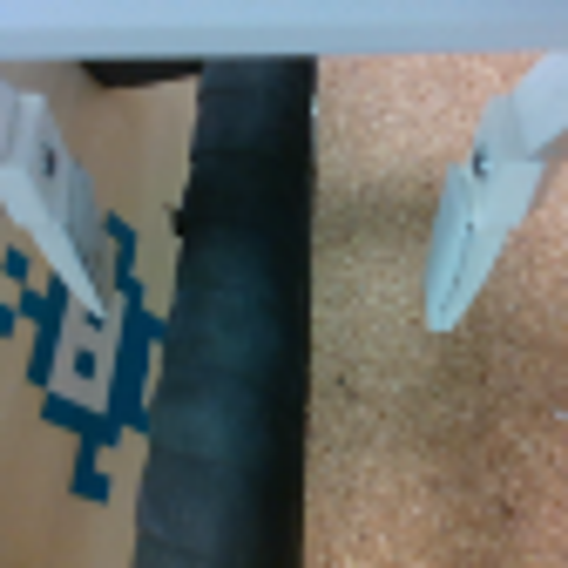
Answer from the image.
[request] How far into the scene is the black strip at (x=240, y=341), counting from the camera? Tell me briefly.
[reply] Relative to the camera, the black strip at (x=240, y=341) sits at a depth of 151 mm.
[request] Looking at this photo, what's the depth of pixel (x=361, y=551)? Tell me briefly.
[reply] From the lens, pixel (x=361, y=551) is about 263 mm away.
[request] Less than 100 mm from the camera: is that where pixel (x=199, y=395) is?
[reply] no
[request] Tell me the distance from the viewpoint to pixel (x=463, y=402). Tell me briefly.
[reply] Pixel (x=463, y=402) is at a depth of 270 mm.
[request] how far behind pixel (x=131, y=483), depth-wise, is pixel (x=429, y=524)? Tell me briefly.
[reply] The front-to-back separation from pixel (x=131, y=483) back to pixel (x=429, y=524) is 35 mm.
[request] Find the distance between pixel (x=388, y=361) and the camera. Tell me briefly.
[reply] From the viewpoint of this photo, pixel (x=388, y=361) is 291 mm away.
